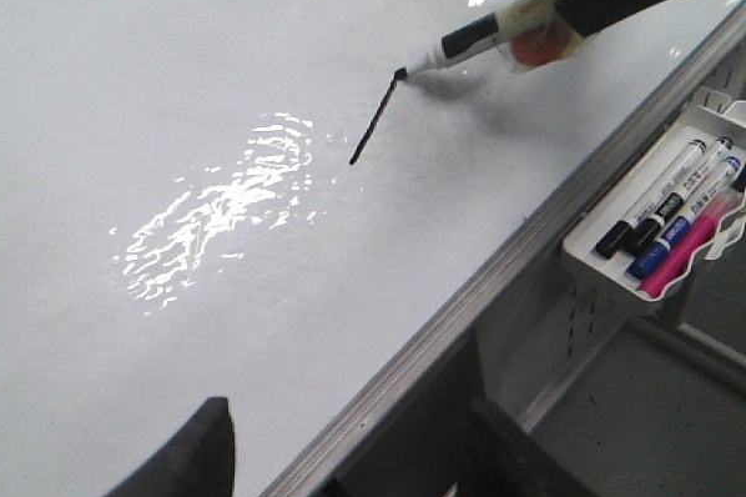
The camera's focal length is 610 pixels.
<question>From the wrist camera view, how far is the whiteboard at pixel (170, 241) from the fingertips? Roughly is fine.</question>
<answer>The whiteboard at pixel (170, 241) is 18 centimetres away.</answer>
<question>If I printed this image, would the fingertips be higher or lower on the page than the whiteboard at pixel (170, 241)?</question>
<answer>In the image, the fingertips appear lower than the whiteboard at pixel (170, 241).</answer>
